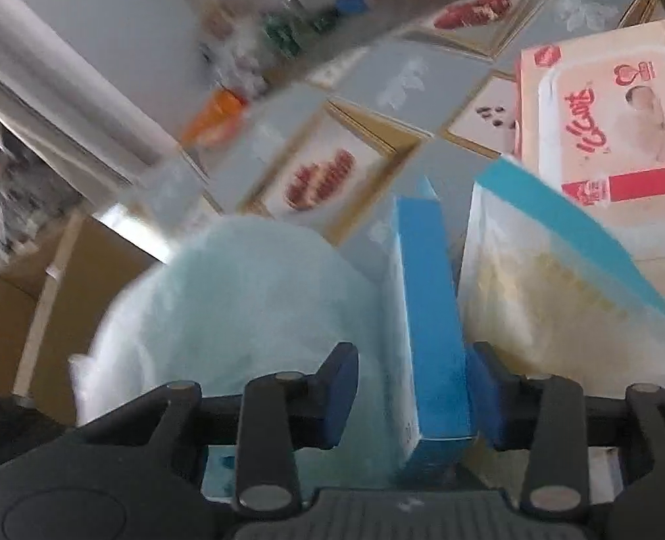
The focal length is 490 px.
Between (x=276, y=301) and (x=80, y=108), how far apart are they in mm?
1576

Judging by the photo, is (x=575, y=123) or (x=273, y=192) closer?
(x=575, y=123)

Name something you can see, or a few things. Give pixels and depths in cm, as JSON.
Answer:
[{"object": "blue box", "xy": [432, 324], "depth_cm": 14.8}]

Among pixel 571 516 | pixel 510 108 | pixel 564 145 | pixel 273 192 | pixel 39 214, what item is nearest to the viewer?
pixel 571 516

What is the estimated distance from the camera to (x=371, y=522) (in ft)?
0.179

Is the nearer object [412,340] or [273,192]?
[412,340]

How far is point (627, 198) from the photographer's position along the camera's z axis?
0.155 metres

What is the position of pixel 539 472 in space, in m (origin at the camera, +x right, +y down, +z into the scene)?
(0.028, 0.029, 0.061)

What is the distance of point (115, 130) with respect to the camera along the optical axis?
1.514 meters

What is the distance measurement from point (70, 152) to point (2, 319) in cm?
124.1

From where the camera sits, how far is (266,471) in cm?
6.7

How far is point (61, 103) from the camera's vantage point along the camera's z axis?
1377mm

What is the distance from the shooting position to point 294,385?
98 mm

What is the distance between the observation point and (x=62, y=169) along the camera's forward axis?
1579mm

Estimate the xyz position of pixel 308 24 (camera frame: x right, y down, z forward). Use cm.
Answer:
(-10.5, -84.1, 156.1)

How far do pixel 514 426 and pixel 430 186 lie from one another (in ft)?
0.730

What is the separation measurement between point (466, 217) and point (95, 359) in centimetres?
20.8

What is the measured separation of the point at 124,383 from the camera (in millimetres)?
193
